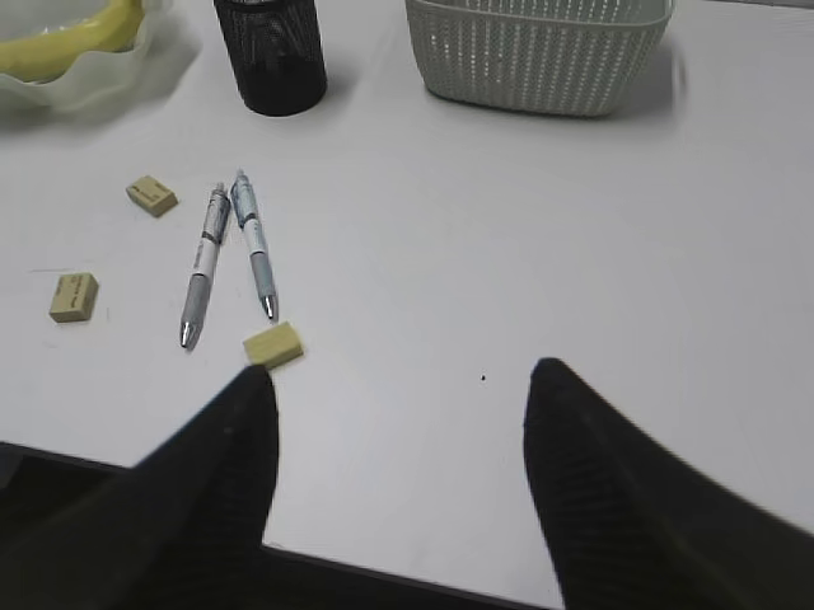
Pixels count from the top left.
For the eraser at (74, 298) and the basket at (529, 56), which is farther from the gripper's fingertips?
Answer:
The basket.
Given a maximum fingertip travel of 720mm, is the pen holder at (272, 34) within reach of the gripper?
Answer:
Yes.
